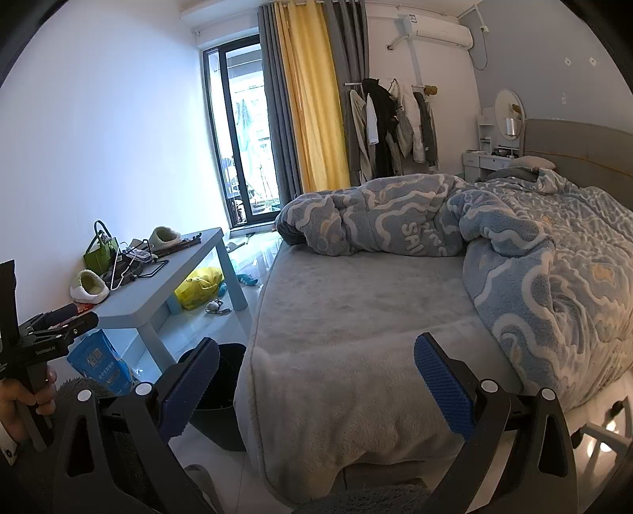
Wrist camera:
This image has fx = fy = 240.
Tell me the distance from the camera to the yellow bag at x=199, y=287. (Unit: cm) About 135.2 centimeters from the camera.
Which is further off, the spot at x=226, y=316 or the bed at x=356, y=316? The farther one is the spot at x=226, y=316.
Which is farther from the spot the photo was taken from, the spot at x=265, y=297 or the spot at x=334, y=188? Probably the spot at x=334, y=188.
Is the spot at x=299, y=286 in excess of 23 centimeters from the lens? Yes.
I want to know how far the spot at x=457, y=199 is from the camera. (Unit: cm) Around 49.6 centimeters.
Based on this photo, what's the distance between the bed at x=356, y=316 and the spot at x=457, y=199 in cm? Close to 37.9 centimeters.
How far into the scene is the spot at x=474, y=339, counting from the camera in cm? 29.6 centimeters, roughly.
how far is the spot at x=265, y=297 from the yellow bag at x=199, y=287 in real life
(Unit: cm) About 103.1 centimeters, straight-line.
